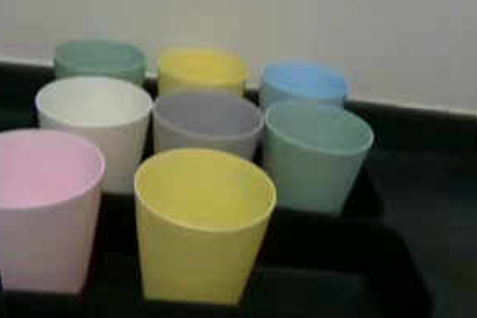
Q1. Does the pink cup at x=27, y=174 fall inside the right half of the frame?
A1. no

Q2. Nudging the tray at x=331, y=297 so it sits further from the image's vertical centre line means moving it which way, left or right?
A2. right

